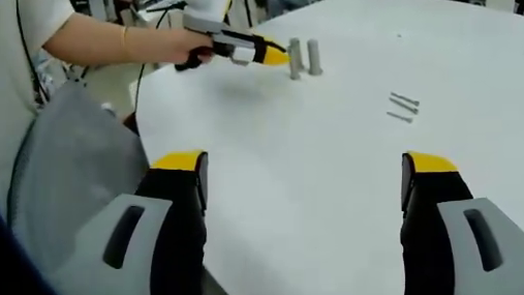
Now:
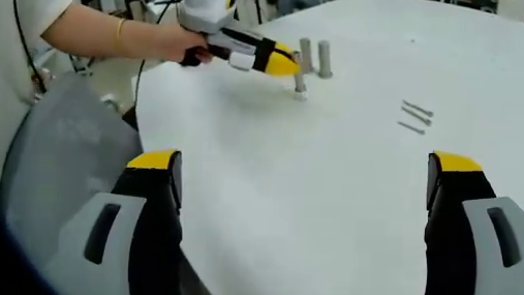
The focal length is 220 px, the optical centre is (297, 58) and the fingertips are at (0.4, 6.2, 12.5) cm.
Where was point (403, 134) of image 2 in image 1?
[391, 124]
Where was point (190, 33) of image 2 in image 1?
[196, 34]
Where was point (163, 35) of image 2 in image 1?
[169, 38]
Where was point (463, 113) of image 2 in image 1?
[449, 101]
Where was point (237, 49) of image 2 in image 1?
[240, 44]
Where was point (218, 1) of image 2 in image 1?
[221, 3]
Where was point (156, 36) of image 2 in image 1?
[162, 39]
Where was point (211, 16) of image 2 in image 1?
[215, 17]
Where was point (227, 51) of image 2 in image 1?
[231, 47]
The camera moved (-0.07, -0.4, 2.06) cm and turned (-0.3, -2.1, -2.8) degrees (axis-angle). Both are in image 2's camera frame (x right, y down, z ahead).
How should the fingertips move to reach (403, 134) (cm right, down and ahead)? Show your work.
Same point in image 1: (391, 124)
Lens distortion: too large to triangulate
Depth by eye ≈ 24.1 cm
Right of the camera ≈ 13.2 cm
Down from the camera ≈ 9.5 cm
From the fingertips = (right, down, depth) - fingertips = (13.2, 9.5, 24.1) - (0.4, 6.2, 12.5) = (12.8, 3.3, 11.6) cm
Would closing now pinch that exact spot? no
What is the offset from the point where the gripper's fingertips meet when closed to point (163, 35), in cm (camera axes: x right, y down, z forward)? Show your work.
Same point in image 1: (169, 38)
Lens distortion: too large to triangulate
Depth by eye ≈ 25.9 cm
Right of the camera ≈ -18.3 cm
Down from the camera ≈ -3.1 cm
From the fingertips = (right, down, depth) - fingertips = (-18.3, -3.1, 25.9) - (0.4, 6.2, 12.5) = (-18.7, -9.3, 13.4) cm
Would closing now pinch that exact spot? no
